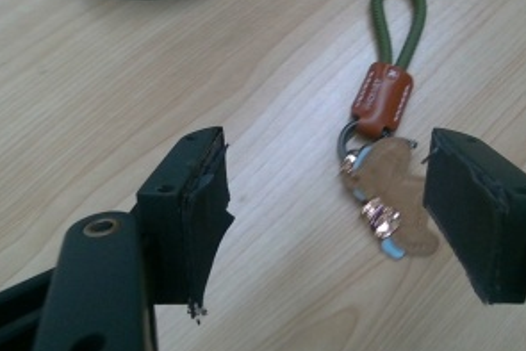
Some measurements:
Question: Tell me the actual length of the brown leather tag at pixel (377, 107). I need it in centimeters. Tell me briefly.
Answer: Looks like 4.1 centimeters.

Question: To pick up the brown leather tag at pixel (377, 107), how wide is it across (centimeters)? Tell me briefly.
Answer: Around 2.4 centimeters, I'd say.

